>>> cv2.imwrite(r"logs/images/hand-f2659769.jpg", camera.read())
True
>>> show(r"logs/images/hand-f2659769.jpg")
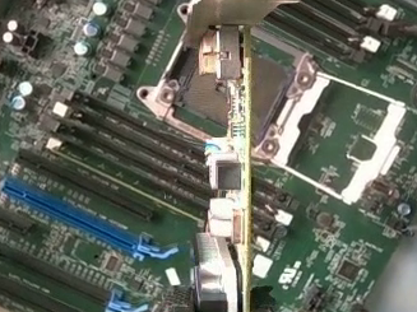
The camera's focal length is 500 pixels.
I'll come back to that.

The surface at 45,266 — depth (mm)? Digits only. 315
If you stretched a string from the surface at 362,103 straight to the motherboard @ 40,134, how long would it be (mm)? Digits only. 202
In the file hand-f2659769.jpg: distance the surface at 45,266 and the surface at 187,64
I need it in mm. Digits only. 156
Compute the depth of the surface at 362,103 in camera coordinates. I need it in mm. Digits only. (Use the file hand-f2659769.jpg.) 318
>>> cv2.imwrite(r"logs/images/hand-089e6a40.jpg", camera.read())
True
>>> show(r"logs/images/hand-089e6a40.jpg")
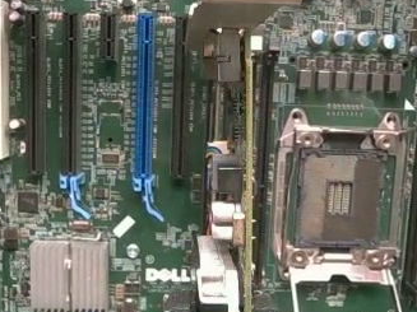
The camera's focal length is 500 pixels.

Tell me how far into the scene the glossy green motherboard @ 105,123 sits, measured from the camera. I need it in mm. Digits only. 284
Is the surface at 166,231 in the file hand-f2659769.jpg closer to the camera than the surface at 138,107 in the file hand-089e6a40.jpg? No
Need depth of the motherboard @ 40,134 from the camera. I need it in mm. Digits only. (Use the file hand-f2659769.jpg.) 306
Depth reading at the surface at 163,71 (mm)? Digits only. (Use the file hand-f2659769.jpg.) 306
